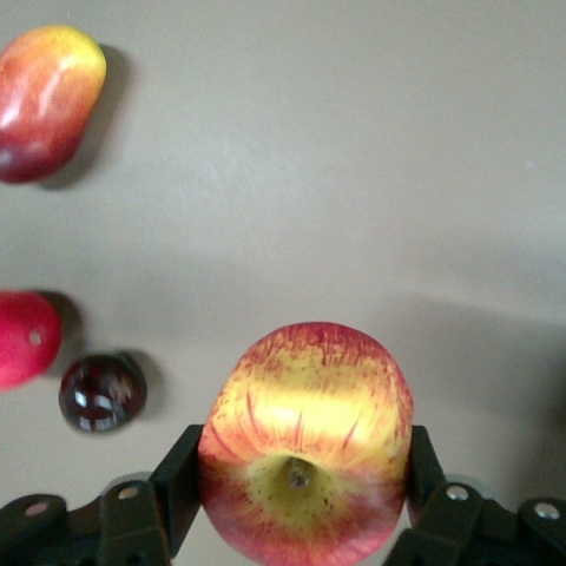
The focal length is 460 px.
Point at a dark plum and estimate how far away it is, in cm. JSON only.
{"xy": [101, 393], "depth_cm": 32.2}
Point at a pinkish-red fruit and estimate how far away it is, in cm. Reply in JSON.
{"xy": [0, 340], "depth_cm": 31.2}
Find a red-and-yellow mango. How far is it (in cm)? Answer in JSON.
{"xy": [34, 105], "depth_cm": 29.7}
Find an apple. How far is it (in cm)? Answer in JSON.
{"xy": [308, 402], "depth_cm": 12.1}
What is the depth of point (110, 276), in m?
0.360
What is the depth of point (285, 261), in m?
0.342
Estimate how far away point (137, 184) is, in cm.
34.6
